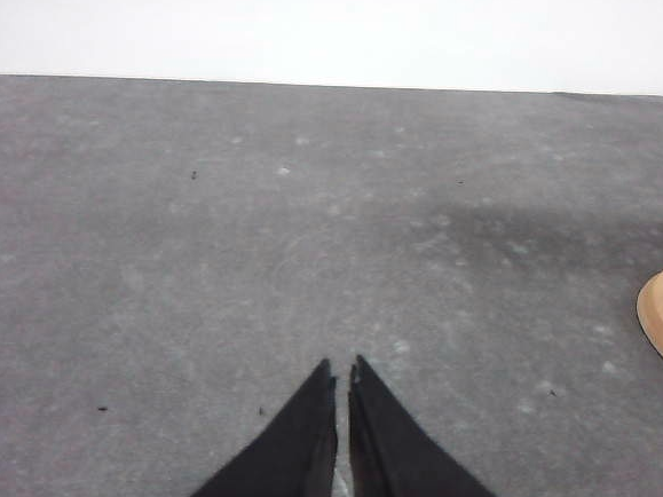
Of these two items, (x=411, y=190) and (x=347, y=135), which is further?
(x=347, y=135)

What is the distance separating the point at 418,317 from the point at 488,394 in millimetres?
64

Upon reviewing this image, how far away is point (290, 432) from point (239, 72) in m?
0.661

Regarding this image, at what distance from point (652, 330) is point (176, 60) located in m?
0.608

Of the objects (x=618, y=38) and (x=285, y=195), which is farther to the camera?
(x=618, y=38)

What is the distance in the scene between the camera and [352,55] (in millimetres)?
683

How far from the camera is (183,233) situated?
0.381m

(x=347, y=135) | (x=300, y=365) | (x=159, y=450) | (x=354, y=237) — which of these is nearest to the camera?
(x=159, y=450)

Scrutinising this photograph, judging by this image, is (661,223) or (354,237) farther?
(661,223)

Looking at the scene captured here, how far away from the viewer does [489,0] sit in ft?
2.150

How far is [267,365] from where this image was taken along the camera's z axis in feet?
0.904

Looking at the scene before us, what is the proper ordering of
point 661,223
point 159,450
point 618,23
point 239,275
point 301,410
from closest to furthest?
point 301,410, point 159,450, point 239,275, point 661,223, point 618,23

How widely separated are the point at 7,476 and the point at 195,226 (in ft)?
0.680

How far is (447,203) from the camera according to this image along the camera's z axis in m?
0.440

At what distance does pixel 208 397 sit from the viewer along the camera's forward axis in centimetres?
25.7

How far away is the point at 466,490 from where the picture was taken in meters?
0.074

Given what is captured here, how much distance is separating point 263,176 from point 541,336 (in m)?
0.271

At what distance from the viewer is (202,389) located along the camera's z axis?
0.261 m

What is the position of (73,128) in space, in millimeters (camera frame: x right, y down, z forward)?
(-259, -121, 533)

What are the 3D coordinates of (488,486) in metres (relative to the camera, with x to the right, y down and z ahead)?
(0.067, 0.102, 0.223)

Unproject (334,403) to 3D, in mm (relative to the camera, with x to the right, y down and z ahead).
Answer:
(1, 31, 104)

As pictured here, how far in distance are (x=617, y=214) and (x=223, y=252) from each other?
325 mm

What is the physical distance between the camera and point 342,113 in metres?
0.615
